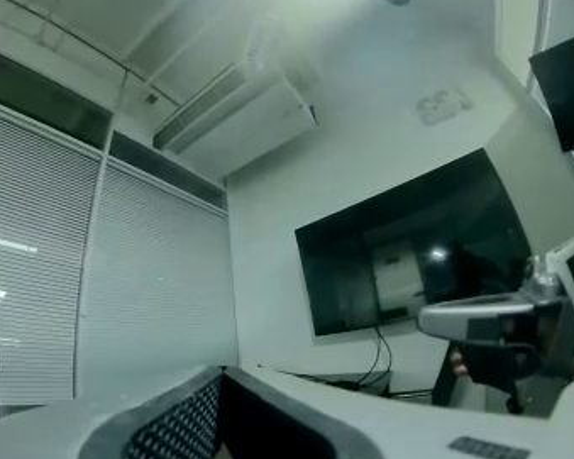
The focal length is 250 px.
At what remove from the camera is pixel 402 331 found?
1470mm

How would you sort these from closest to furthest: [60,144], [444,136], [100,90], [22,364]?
[22,364]
[60,144]
[100,90]
[444,136]

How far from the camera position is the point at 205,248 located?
203.7cm

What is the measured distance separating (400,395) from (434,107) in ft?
6.77

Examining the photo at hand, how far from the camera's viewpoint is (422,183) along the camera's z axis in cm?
145.5

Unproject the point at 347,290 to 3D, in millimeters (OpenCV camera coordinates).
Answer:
(372, 361, 1546)

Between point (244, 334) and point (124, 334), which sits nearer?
point (124, 334)

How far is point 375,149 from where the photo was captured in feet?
6.75

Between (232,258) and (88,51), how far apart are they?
7.352 feet

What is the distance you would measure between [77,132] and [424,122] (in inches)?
100.02

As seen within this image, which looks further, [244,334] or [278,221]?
[278,221]

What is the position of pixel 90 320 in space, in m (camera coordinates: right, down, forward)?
(-0.997, 0.486, 1.022)

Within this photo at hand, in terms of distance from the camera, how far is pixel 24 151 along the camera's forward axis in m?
0.90

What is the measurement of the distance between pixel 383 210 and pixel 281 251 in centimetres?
88.6

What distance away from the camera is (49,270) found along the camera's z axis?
2.971 feet

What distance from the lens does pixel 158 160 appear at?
187.5 centimetres

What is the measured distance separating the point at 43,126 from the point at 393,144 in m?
2.45

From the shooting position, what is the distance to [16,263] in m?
0.76

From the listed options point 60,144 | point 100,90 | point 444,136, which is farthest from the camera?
point 444,136

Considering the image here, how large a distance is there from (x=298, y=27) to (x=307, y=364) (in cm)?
268.2

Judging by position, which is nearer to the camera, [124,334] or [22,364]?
[22,364]

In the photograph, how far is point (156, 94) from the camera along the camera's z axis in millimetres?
2072

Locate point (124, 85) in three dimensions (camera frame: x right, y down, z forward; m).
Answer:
(-1.314, -1.271, 1.724)
